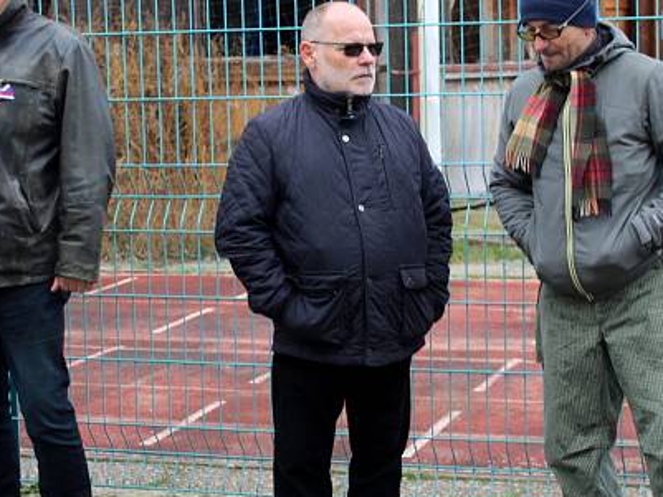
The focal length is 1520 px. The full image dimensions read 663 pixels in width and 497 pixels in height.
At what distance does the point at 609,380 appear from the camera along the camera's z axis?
15.4 feet

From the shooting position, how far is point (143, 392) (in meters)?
7.08

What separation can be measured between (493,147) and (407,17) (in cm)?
60

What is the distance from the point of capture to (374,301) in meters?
4.53

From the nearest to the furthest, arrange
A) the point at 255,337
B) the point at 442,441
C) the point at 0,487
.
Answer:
the point at 0,487 < the point at 442,441 < the point at 255,337

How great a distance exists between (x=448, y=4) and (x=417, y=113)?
400 millimetres

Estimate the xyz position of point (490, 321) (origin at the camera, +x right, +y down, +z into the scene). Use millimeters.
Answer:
(616, 282, 5929)

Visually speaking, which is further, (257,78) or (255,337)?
(255,337)

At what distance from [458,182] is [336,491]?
1.27 meters

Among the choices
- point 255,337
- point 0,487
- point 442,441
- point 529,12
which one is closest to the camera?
point 529,12

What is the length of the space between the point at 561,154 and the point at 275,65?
1.42m

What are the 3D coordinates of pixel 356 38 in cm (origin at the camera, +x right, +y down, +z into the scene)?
(7, -63, 459)

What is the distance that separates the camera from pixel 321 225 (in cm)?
453

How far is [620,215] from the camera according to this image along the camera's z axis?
14.5 feet

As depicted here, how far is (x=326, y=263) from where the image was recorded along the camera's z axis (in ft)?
14.8

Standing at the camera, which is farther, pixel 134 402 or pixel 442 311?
pixel 134 402

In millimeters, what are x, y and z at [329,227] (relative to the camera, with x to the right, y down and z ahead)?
(-5, -64, 4531)

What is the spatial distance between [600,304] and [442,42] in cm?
129

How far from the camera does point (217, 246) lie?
4632 millimetres

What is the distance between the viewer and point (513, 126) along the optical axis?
476 centimetres

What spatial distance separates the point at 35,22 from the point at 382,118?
3.95 ft

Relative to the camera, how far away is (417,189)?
4.71 m

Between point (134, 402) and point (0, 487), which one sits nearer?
point (0, 487)
